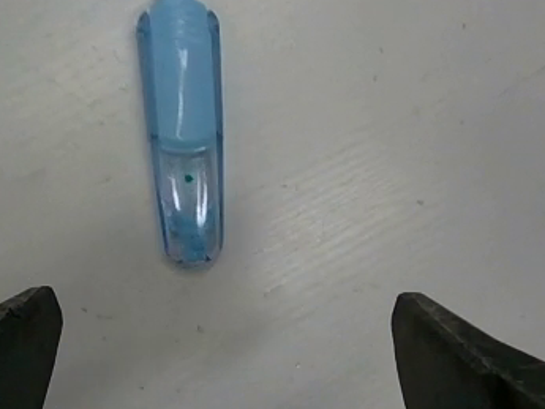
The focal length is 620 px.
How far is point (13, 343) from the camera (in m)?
0.125
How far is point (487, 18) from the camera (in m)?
0.234
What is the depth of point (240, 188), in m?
0.222
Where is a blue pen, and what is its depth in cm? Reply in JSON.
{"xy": [179, 30], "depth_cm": 19.9}
